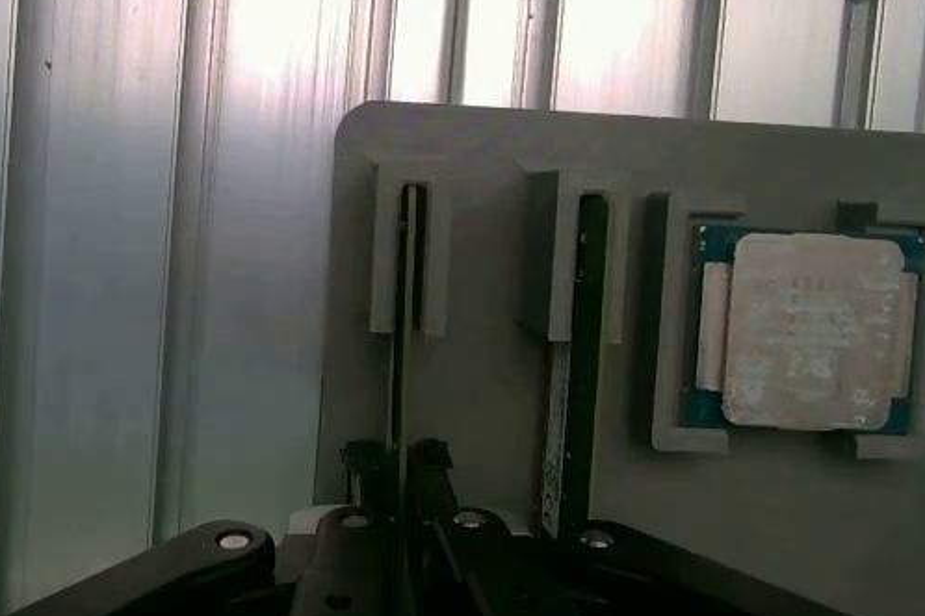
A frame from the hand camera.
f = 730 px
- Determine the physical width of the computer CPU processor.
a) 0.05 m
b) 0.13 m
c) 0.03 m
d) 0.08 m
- a
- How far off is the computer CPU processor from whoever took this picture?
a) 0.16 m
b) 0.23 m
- a
